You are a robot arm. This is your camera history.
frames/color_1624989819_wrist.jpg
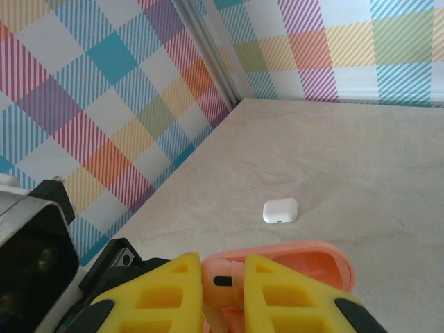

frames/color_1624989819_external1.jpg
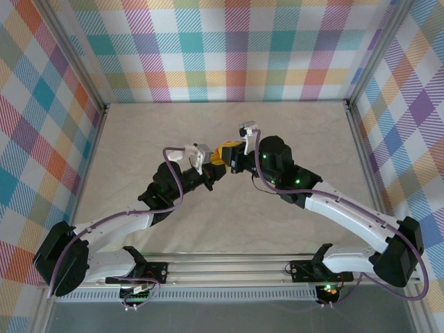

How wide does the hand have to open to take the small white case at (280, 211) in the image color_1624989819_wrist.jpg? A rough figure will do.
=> about 41 mm
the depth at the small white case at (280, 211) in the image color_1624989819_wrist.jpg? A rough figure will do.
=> about 459 mm
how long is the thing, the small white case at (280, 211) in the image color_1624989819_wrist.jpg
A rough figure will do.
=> about 60 mm
